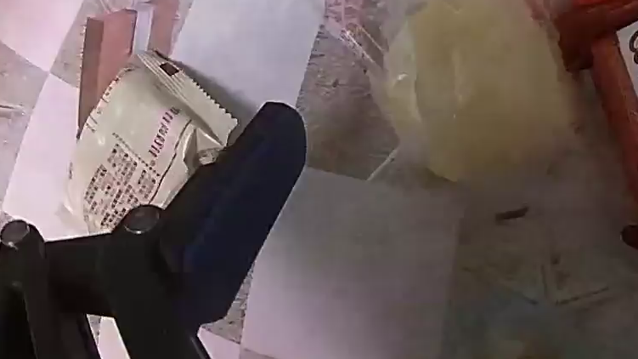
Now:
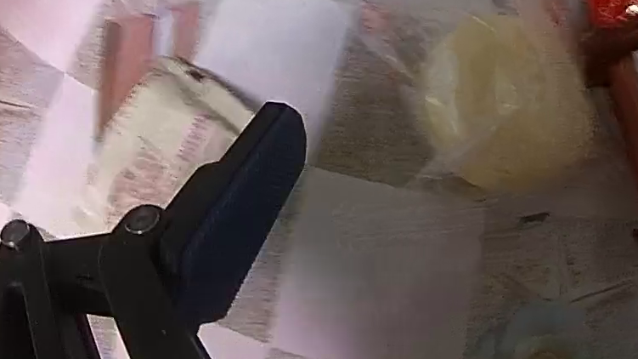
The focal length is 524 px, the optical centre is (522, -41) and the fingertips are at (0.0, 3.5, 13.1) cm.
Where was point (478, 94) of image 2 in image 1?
[438, 80]
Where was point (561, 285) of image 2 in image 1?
[545, 286]
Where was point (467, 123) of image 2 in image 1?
[428, 111]
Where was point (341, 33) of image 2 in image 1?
[312, 20]
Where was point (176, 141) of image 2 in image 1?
[147, 136]
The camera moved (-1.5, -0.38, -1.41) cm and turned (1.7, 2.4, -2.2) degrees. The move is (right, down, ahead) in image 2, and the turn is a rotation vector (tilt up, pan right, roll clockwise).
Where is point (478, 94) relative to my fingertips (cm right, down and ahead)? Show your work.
In image 1: (438, 80)
Lens distortion: small
Without the rotation = (438, 80) rotated by (-1.7, -2.4, 2.2) degrees = (410, 94)
Shift in x = 410 - 478 = -68 px
Pixels from centre = 410 - 522 = -112 px
Depth = (focal length * move right - pixels from centre * move ahead) / shift = (524 * (-1.5) - (-112) * (-1.41)) / (-68) = (-786 - 157.92) / (-68) = -943.92 / (-68) = 13.9 cm
Right of the camera = (x - centre x) * depth / focal length = (478 - 522) * 13.9 / 524 = -1.2 cm
Down from the camera = (y - centre y) * depth / focal length = (94 - (-41)) * 13.9 / 524 = 3.6 cm
Offset = (right, down, depth) - fingertips = (-1.2, 3.6, 13.9) - (0.0, 3.5, 13.1) = (-1.2, 0.1, 0.8) cm
Between the fingers? maybe
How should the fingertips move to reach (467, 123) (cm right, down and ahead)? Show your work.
In image 1: (428, 111)
Lens distortion: small
Without the rotation = (428, 111) rotated by (-1.7, -2.4, 2.2) degrees = (398, 125)
Shift in x = 398 - 467 = -69 px
Pixels from centre = 398 - 522 = -124 px
Depth = (focal length * move right - pixels from centre * move ahead) / shift = (524 * (-1.5) - (-124) * (-1.41)) / (-69) = (-786 - 174.84) / (-69) = -960.84 / (-69) = 13.9 cm
Right of the camera: about -1.5 cm
Down from the camera: about 4.5 cm
Offset = (right, down, depth) - fingertips = (-1.5, 4.5, 13.9) - (0.0, 3.5, 13.1) = (-1.5, 1.0, 0.8) cm
Between the fingers? maybe
